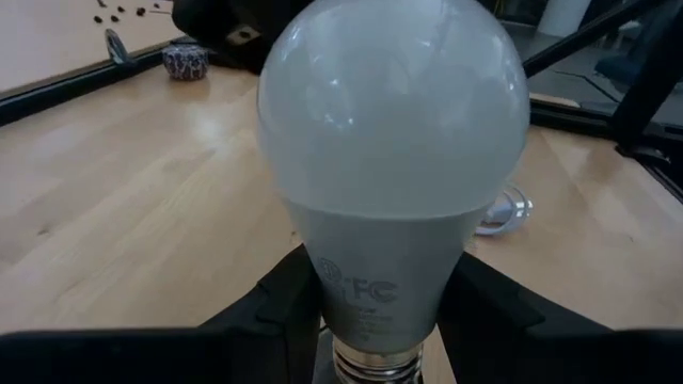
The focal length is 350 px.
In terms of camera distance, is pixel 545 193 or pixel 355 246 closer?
pixel 355 246

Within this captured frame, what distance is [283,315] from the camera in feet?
0.201

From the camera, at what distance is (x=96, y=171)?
305 mm

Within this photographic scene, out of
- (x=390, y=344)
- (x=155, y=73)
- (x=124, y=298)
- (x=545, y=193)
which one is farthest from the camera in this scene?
(x=155, y=73)

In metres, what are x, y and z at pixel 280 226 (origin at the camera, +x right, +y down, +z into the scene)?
(-0.051, 0.025, 0.274)

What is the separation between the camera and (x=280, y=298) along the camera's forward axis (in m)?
0.068

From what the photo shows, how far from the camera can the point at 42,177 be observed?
0.947 feet

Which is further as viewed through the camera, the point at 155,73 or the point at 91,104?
the point at 155,73

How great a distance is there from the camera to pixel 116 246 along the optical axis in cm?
23.8

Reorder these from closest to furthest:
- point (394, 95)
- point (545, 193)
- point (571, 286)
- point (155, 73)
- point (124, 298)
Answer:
point (394, 95) → point (124, 298) → point (571, 286) → point (545, 193) → point (155, 73)

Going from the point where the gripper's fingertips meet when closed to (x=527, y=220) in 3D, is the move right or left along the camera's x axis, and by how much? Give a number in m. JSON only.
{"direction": "right", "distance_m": 0.162}

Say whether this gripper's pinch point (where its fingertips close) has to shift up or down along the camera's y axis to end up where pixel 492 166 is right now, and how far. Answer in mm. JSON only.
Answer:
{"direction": "up", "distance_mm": 24}

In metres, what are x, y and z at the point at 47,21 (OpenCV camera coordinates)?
(-0.578, -0.339, 0.668)

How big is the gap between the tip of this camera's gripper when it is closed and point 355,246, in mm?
48

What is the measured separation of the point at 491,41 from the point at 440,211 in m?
0.029

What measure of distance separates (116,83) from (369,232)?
1.781ft

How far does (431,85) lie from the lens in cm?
5.2

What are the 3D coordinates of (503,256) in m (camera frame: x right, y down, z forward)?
(0.128, 0.049, 0.277)

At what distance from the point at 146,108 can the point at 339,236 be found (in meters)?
0.443

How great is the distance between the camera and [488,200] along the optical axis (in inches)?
2.40

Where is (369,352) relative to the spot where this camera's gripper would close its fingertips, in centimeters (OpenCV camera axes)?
(-0.4, 2.1, -2.3)

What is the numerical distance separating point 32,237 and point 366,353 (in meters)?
0.266

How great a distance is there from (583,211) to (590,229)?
0.031 metres

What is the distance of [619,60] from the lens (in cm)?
282.7

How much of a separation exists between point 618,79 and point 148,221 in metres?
3.521

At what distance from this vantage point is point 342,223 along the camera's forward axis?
6.0 centimetres

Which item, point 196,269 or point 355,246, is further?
point 196,269
